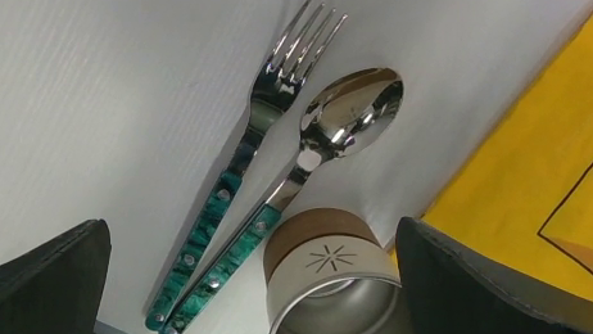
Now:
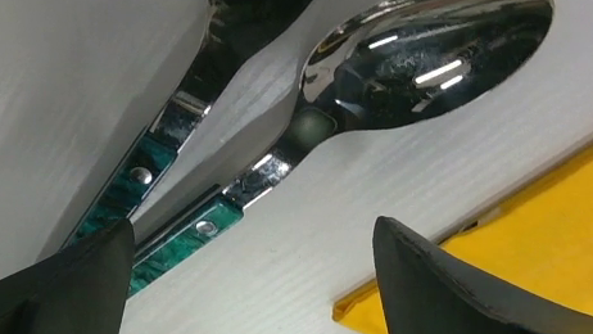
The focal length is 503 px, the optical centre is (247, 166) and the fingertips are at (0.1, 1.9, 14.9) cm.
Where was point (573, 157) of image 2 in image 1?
[467, 158]
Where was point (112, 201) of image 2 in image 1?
[208, 214]
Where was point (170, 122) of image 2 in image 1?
[236, 161]
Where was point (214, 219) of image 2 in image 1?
[265, 220]
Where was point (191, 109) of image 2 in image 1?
[247, 152]
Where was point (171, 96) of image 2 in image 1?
[236, 147]
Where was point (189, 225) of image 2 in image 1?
[251, 226]
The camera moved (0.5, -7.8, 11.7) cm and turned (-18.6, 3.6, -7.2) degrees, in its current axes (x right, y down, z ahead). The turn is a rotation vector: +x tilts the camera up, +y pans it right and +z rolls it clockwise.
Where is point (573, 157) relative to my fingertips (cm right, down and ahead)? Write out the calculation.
In image 1: (467, 158)
Lens distortion: small
Without the rotation = (467, 158) rotated by (18.6, -3.6, 7.2) degrees = (450, 18)
Disparity in y = 18 - 157 = -139 px
Pixels from centre = 18 - 166 = -148 px
Depth = (focal length · move down - pixels from centre · move ahead) / disparity = (503 · (-7.8) - (-148) · 11.7) / (-139) = (-3923.4 - (-1731.6)) / (-139) = -2191.8 / (-139) = 15.8 cm
Right of the camera = (x - centre x) · depth / focal length = (573 - 247) · 15.8 / 503 = 10.2 cm
Down from the camera = (y - centre y) · depth / focal length = (157 - 166) · 15.8 / 503 = -0.3 cm
From the fingertips = (right, down, depth) - fingertips = (10.2, -0.3, 15.8) - (0.1, 1.9, 14.9) = (10.1, -2.2, 0.9) cm
Between the fingers? no
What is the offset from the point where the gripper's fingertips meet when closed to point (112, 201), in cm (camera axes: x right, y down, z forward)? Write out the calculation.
In image 1: (208, 214)
Lens distortion: small
Without the rotation = (208, 214) rotated by (18.6, -3.6, 7.2) degrees = (179, 41)
Disparity in y = 41 - 201 = -160 px
Pixels from centre = 41 - 166 = -125 px
Depth = (focal length · move down - pixels from centre · move ahead) / disparity = (503 · (-7.8) - (-125) · 11.7) / (-160) = (-3923.4 - (-1462.5)) / (-160) = -2460.9 / (-160) = 15.4 cm
Right of the camera = (x - centre x) · depth / focal length = (112 - 247) · 15.4 / 503 = -4.1 cm
Down from the camera = (y - centre y) · depth / focal length = (201 - 166) · 15.4 / 503 = 1.1 cm
From the fingertips = (right, down, depth) - fingertips = (-4.1, 1.1, 15.4) - (0.1, 1.9, 14.9) = (-4.2, -0.8, 0.5) cm
Between the fingers? maybe
